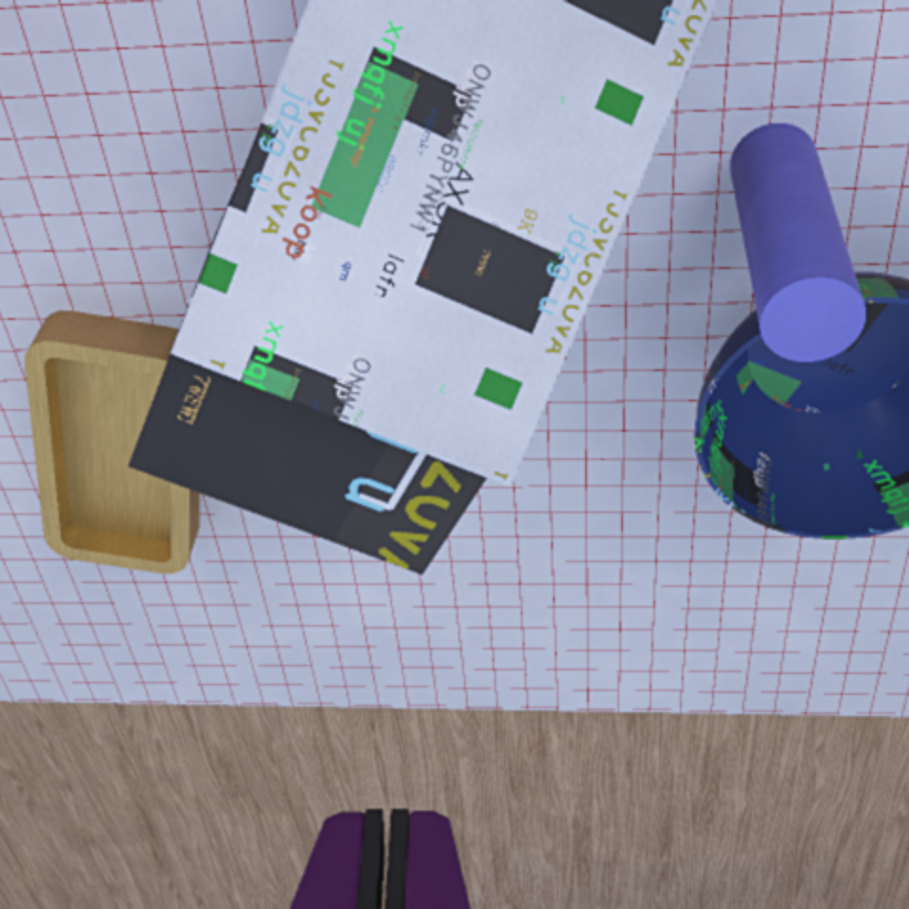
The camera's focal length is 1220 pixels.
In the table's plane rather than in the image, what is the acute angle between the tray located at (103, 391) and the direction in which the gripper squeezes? 81 degrees
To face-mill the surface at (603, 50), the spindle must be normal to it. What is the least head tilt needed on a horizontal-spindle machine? 56 degrees
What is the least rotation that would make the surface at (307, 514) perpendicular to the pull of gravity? 0 degrees
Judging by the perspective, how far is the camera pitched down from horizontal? 48 degrees
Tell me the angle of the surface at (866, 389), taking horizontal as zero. 0 degrees
